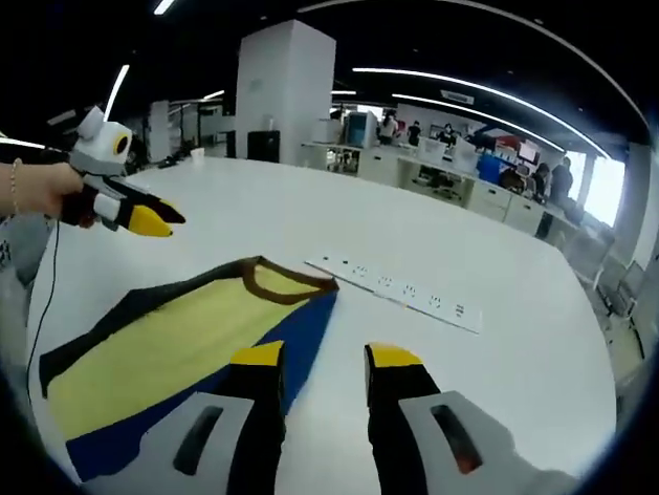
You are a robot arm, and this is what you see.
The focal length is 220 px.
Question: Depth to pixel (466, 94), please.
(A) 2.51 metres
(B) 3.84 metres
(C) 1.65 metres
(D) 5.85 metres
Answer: (B)

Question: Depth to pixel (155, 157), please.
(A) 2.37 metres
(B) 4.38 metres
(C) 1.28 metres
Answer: (B)

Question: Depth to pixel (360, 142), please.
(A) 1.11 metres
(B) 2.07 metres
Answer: (B)

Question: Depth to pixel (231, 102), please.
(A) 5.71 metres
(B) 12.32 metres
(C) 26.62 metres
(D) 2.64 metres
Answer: (D)

